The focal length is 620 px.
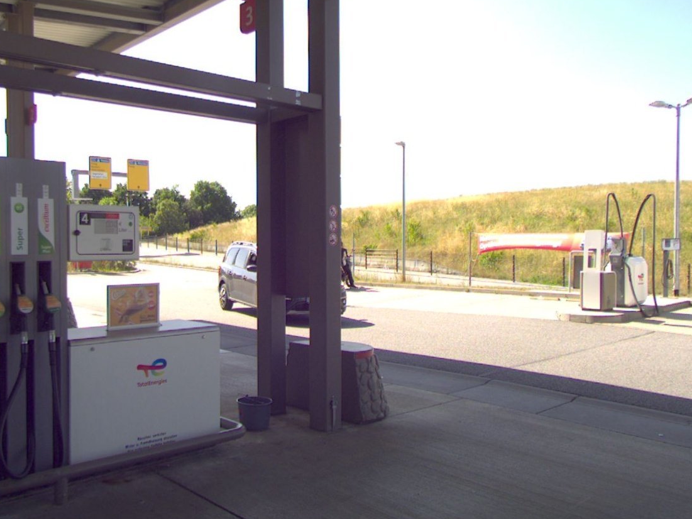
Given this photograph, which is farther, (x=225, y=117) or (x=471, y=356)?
(x=471, y=356)

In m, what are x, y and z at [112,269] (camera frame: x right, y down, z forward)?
(-12.89, 0.55, 33.07)

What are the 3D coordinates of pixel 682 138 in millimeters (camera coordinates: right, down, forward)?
(8635, -3049, 17895)

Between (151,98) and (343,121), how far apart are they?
1624mm

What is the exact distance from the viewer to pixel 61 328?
369 cm

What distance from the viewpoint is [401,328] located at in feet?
39.5

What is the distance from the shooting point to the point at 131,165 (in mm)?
58082

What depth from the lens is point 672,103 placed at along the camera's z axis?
1791cm

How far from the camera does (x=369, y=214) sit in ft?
195

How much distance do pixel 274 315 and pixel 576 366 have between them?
457 centimetres

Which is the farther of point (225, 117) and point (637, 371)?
point (637, 371)

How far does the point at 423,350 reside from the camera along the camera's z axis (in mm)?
9468

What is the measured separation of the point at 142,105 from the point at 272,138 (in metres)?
1.34

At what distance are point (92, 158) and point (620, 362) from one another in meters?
54.7

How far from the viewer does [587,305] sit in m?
14.2

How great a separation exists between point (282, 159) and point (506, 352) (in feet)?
17.1

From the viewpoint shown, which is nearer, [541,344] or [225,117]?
[225,117]

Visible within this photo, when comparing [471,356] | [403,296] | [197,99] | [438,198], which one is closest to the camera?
[197,99]

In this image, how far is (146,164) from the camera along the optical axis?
59.3m

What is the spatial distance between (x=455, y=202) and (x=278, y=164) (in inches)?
2172

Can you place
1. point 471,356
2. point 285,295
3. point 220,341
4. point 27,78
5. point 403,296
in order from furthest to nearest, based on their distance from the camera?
point 403,296 → point 220,341 → point 471,356 → point 285,295 → point 27,78

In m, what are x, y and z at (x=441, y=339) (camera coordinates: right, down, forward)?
(1.52, 1.27, 10.69)

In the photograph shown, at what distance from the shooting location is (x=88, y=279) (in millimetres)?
25797
